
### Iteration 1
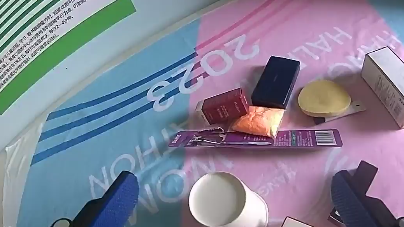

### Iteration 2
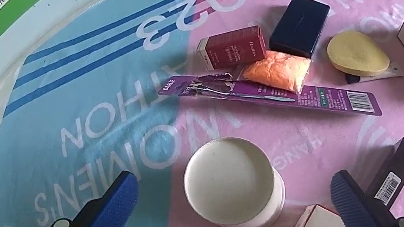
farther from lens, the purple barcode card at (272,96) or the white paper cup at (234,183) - The purple barcode card.
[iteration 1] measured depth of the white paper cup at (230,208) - 19.0cm.
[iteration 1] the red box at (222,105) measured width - 3.9cm.
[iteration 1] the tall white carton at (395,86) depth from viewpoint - 26.1cm.
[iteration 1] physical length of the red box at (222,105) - 7.0cm.
